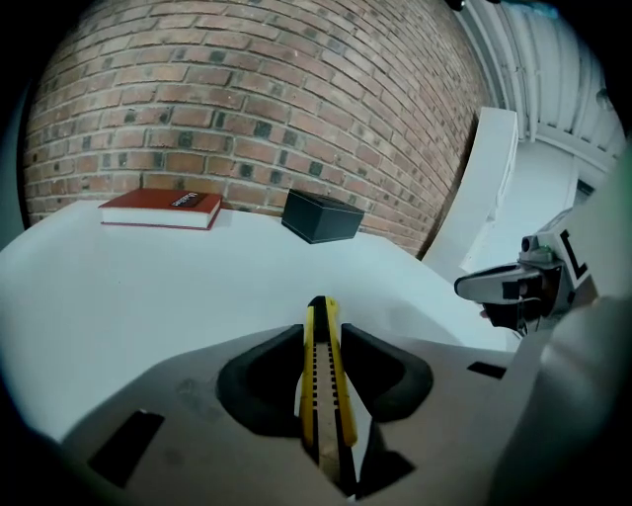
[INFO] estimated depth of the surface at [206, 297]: 131 mm
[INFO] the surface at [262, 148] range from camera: 327 mm
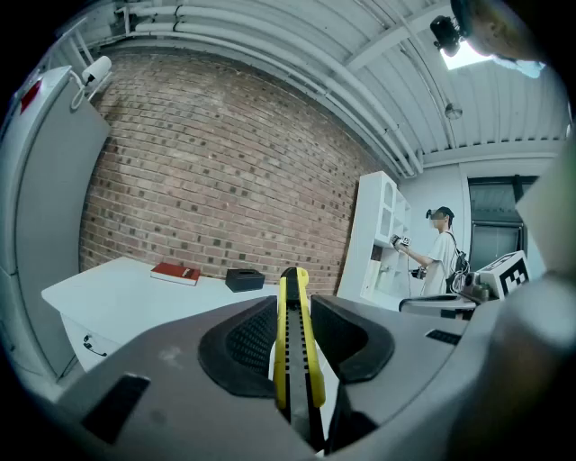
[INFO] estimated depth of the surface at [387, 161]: 1702 mm
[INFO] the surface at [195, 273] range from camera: 652 mm
